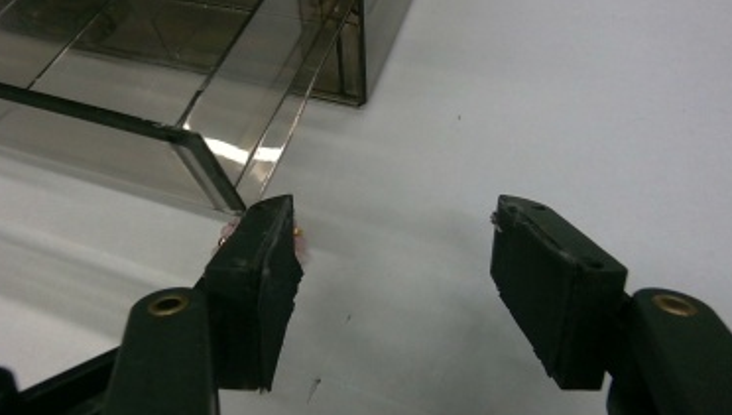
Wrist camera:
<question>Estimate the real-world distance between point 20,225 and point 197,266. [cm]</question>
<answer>Looks like 6.2 centimetres.</answer>
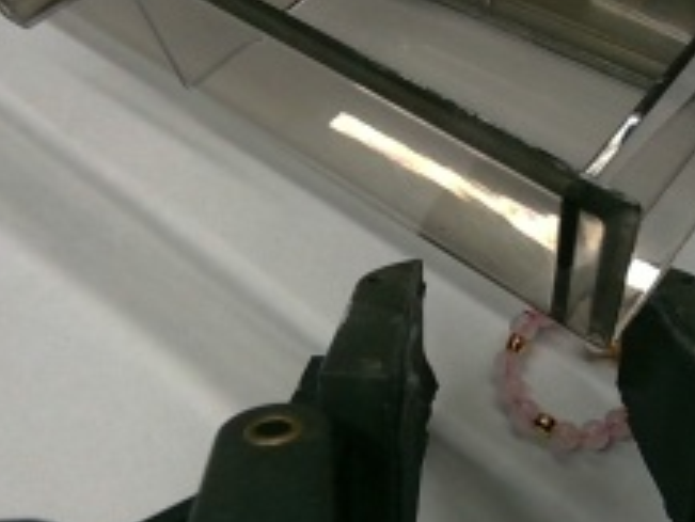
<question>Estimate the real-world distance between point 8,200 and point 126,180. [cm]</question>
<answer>Looks like 2.4 centimetres.</answer>
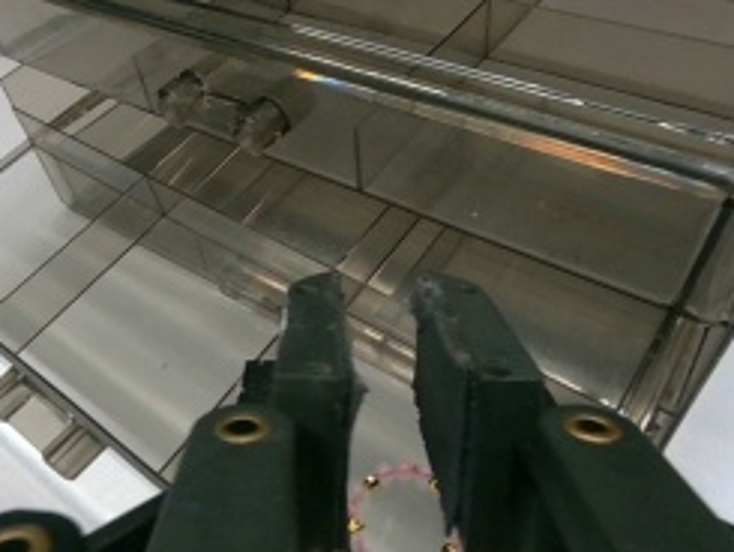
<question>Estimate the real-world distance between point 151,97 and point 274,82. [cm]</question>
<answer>Looks like 4.9 centimetres.</answer>
